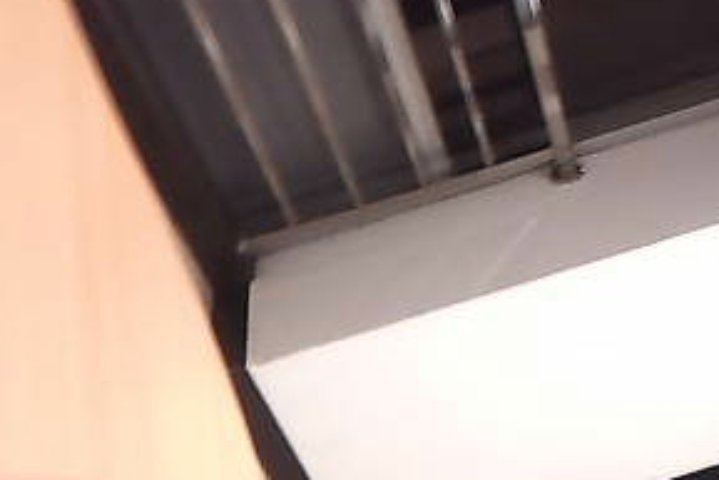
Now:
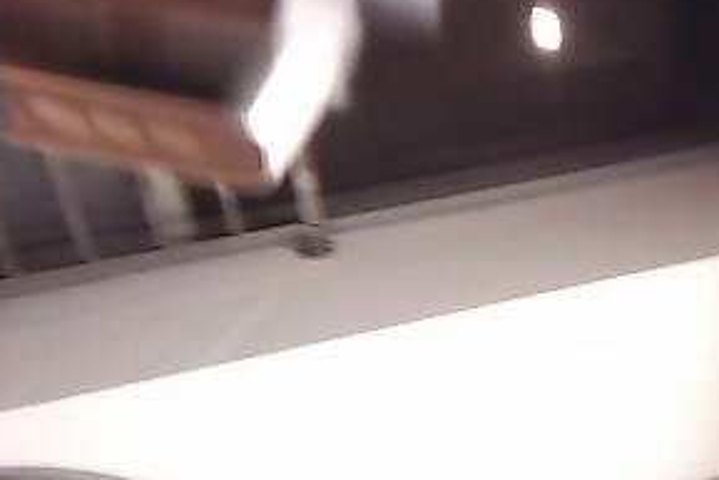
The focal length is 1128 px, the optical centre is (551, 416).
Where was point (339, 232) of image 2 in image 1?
[589, 154]
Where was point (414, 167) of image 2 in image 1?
[658, 80]
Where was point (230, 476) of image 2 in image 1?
[499, 404]
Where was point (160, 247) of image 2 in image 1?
[420, 186]
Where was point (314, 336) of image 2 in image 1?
[570, 262]
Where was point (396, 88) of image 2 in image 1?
out of view
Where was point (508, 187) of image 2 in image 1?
out of view
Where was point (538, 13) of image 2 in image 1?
out of view
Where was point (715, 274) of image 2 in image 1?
out of view
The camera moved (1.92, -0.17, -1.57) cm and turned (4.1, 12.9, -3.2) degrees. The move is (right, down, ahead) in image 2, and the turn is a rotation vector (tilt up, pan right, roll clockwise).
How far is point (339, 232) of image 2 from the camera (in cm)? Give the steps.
In image 1: (589, 154)
Lens distortion: small
With the camera's turn undone = (589, 154) rotated by (-4.1, -12.9, 3.2) degrees = (346, 230)
Disparity in x = 346 − 339 = 7 px, too small to triangulate
Depth ≈ 331.7 cm
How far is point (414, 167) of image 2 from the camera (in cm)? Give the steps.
In image 1: (658, 80)
Lens distortion: small
With the camera's turn undone = (658, 80) rotated by (-4.1, -12.9, 3.2) degrees = (419, 165)
Disparity in x = 419 − 414 = 5 px, too small to triangulate
Depth ≈ 339.8 cm
